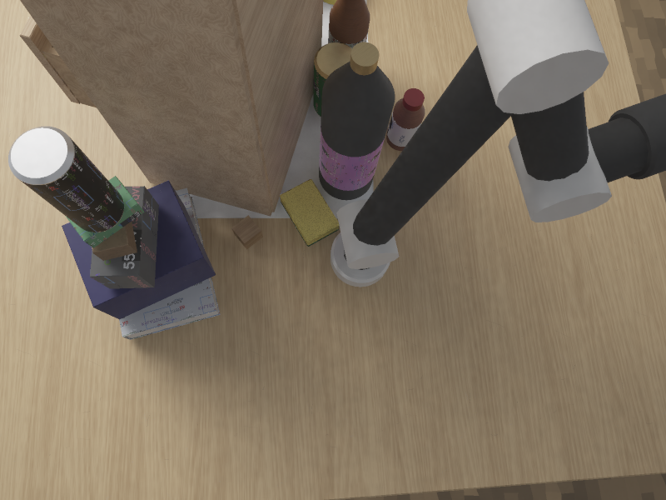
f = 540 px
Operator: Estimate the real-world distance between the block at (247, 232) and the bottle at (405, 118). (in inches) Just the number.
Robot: 11.4
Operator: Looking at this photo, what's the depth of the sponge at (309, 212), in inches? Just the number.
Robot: 32.4
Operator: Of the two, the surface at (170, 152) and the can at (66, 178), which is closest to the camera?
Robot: can at (66, 178)
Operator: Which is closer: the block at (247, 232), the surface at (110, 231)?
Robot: surface at (110, 231)
